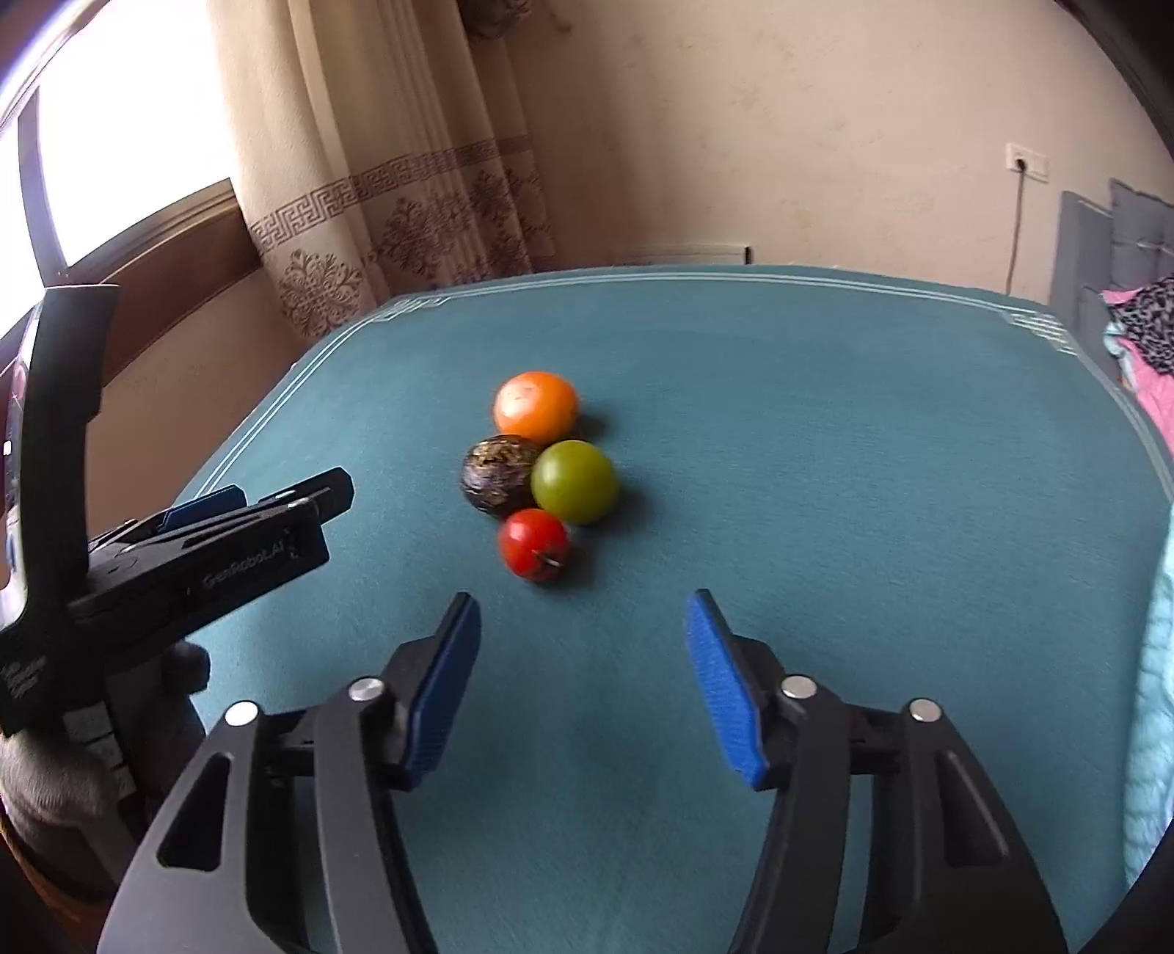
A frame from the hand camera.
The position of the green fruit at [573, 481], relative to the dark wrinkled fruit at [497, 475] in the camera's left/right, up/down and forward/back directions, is 3.3cm to the right, 0.2cm down and 2.0cm back.
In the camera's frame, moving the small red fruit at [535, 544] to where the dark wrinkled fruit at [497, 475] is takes 2.0cm to the left, 2.5cm up and 3.0cm forward.
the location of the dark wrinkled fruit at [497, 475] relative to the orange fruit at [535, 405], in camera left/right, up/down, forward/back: 1.5cm to the left, 3.3cm down and 1.6cm back
